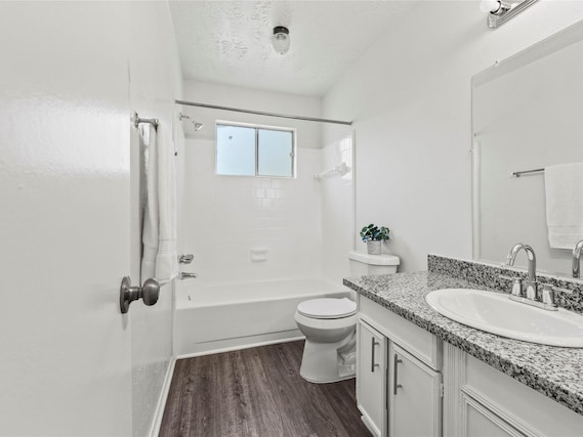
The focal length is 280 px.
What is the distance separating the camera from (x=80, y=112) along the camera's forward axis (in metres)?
0.42

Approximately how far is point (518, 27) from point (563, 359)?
1.47 metres

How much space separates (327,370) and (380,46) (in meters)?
2.60

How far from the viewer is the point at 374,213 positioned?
2.46 metres

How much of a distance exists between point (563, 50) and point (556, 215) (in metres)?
0.68

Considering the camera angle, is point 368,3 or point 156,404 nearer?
point 156,404

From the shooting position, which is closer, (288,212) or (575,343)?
(575,343)

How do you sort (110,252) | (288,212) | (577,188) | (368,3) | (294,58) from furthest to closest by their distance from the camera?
1. (288,212)
2. (294,58)
3. (368,3)
4. (577,188)
5. (110,252)

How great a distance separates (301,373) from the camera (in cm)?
208

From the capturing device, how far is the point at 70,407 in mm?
387

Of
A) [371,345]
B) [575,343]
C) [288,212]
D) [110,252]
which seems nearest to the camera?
[110,252]

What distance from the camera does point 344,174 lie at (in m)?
2.99

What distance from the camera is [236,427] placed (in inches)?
62.3

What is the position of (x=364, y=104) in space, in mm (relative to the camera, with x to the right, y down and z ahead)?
(676, -1056, 2623)

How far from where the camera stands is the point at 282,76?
3034 mm

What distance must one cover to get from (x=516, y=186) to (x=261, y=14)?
2.01 metres

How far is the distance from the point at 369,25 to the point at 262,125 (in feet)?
5.23

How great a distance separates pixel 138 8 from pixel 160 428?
207 cm

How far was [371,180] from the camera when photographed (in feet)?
8.25

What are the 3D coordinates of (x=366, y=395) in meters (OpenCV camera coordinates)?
(0.39, 0.93, 1.48)

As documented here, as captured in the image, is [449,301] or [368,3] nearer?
[449,301]

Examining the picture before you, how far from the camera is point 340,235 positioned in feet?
10.2

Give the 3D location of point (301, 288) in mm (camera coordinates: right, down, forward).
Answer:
(122, 825, 3355)
